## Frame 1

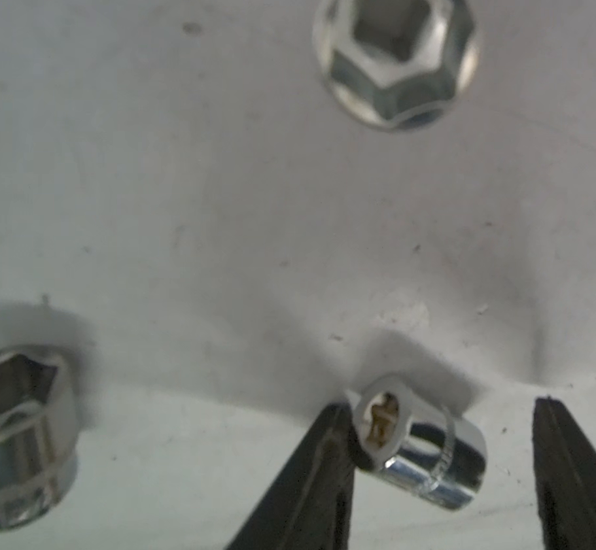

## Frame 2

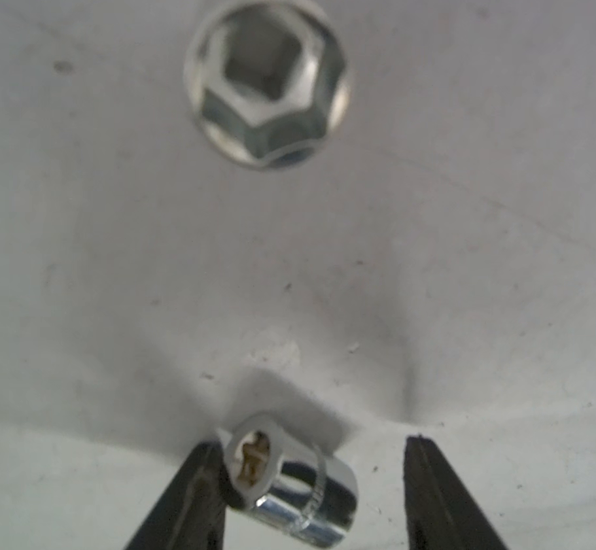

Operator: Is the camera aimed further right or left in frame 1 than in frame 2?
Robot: left
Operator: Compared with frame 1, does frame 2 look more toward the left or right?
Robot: right
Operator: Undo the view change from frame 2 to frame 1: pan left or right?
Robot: right
